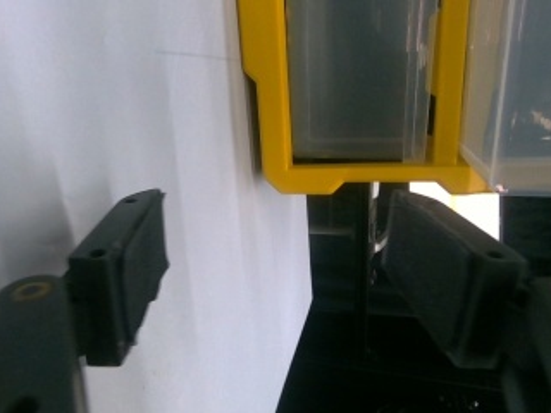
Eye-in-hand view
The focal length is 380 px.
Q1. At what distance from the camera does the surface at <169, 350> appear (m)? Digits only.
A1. 0.150

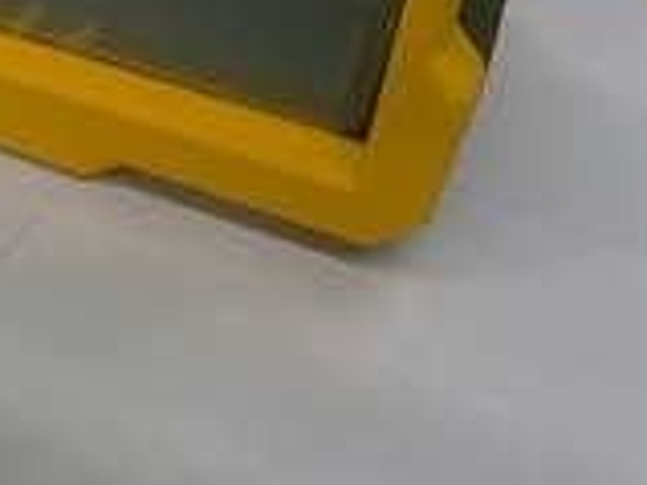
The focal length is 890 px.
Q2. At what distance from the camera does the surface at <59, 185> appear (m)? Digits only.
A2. 0.202

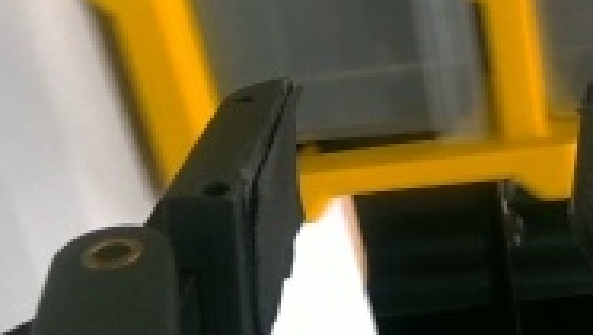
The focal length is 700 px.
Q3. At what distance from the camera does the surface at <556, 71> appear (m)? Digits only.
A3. 0.179

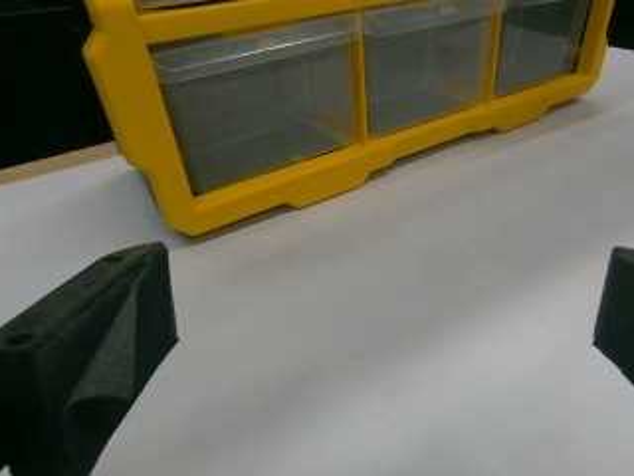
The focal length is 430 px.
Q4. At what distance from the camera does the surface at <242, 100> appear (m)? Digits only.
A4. 0.239

